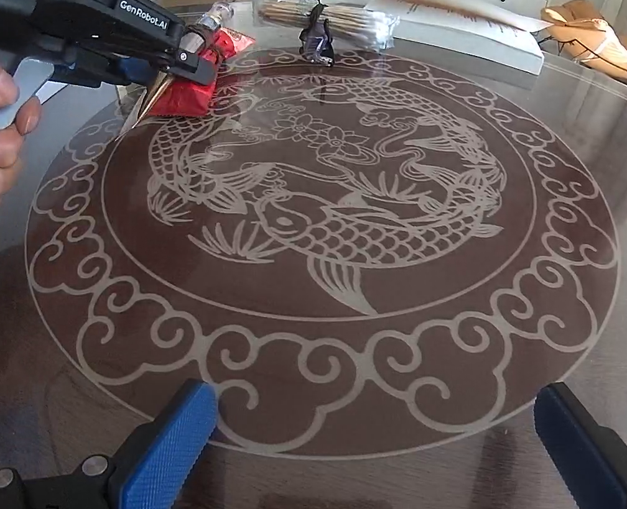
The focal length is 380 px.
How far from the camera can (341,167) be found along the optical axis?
0.198 meters

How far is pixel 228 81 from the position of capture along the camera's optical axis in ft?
0.901

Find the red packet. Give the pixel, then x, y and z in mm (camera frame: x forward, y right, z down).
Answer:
[193, 94], at (228, -82, -105)

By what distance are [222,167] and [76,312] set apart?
10.6 cm

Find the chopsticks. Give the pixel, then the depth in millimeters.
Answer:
(329, 13), 298 millimeters

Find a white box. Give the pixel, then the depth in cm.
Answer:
[466, 28], 33.2 cm

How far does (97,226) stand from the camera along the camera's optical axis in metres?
0.173

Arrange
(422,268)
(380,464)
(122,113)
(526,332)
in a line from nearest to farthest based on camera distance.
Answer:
1. (380,464)
2. (526,332)
3. (422,268)
4. (122,113)

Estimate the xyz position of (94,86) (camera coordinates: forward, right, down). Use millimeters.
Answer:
(224, -162, -121)

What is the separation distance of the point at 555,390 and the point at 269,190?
0.495 ft

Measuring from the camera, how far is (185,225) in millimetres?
171

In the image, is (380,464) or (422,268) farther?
(422,268)

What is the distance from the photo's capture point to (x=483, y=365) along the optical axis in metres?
0.124

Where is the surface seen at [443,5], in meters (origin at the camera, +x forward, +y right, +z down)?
(0.377, 0.146, -0.310)

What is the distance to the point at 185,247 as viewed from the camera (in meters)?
0.163

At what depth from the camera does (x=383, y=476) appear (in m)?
0.101

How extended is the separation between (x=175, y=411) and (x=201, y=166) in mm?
144

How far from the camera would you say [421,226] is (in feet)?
0.558

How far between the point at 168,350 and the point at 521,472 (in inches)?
5.15

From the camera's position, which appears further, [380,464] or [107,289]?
[107,289]

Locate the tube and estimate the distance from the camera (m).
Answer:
(208,26), 0.254 m
